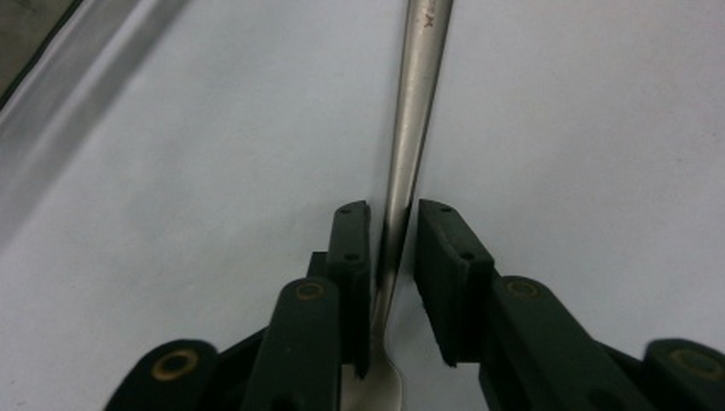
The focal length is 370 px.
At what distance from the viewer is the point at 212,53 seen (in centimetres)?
10.6

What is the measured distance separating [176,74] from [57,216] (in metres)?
0.054

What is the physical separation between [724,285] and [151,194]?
0.565 feet

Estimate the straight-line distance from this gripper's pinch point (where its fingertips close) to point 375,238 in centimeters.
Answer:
1.5

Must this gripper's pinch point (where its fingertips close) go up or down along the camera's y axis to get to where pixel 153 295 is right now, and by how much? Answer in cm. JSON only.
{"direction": "down", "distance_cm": 1.9}

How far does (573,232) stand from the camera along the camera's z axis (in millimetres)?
110

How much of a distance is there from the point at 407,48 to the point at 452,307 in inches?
2.90

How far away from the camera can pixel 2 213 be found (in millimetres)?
107

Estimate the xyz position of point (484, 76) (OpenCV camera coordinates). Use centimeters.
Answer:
(3.6, -3.8, 10.7)

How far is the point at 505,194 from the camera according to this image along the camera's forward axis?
10.9 centimetres

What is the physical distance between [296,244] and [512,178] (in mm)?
66

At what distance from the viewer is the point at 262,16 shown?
0.347 feet

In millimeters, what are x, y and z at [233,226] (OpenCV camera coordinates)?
(-38, 6, 108)

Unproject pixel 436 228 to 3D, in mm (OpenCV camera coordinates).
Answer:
(16, 5, 81)

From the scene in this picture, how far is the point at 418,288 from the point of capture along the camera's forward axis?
0.355 feet

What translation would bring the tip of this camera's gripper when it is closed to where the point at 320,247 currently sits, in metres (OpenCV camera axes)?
(-0.022, 0.005, -0.004)

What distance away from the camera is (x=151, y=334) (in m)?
0.109

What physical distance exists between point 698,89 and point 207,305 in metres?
0.158

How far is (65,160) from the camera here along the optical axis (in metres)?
0.107

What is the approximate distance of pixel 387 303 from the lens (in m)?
0.109

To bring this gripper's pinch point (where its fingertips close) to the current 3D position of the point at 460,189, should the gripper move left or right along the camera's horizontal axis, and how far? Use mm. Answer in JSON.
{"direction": "right", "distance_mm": 19}

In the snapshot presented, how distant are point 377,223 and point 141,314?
75 millimetres
